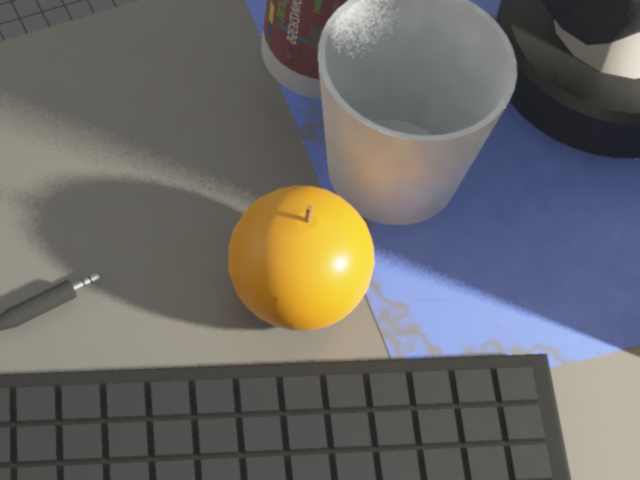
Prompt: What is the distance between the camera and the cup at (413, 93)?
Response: 893 millimeters

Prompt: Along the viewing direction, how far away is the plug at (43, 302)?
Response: 825 millimeters

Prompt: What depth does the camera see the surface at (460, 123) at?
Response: 882 millimeters

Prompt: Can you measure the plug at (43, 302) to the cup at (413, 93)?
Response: 206 millimeters

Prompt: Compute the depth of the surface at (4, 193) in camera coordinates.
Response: 866 millimeters

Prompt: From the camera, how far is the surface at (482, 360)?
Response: 824 millimeters

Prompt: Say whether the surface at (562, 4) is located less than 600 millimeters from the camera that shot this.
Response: No

